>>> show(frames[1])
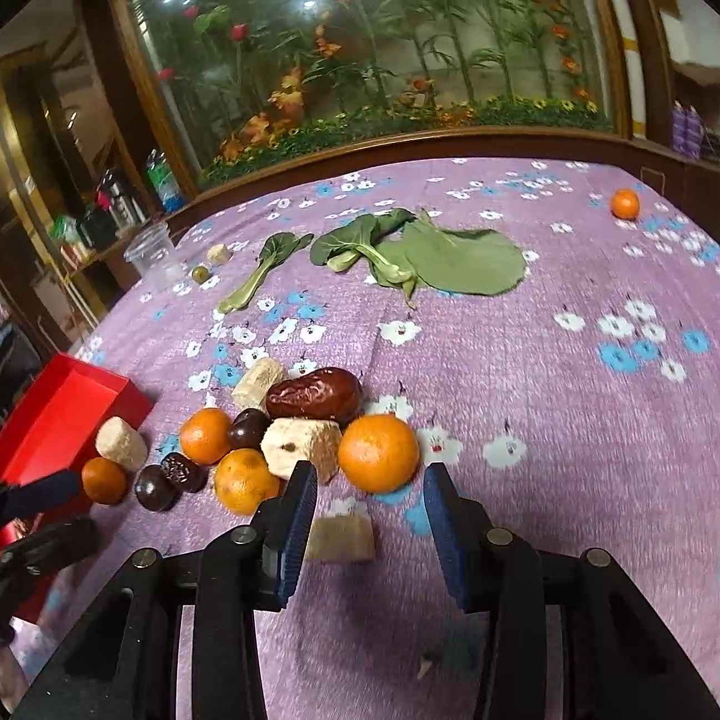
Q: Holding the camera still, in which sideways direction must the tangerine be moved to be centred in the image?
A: right
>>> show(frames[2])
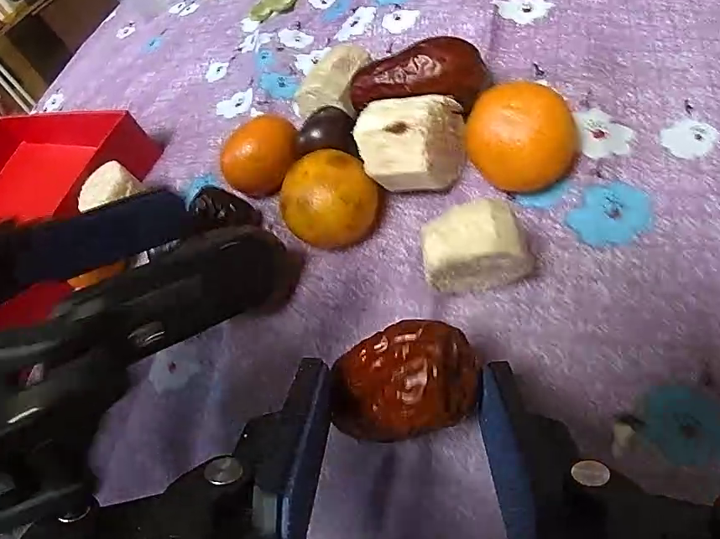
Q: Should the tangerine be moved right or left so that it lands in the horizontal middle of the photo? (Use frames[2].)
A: left
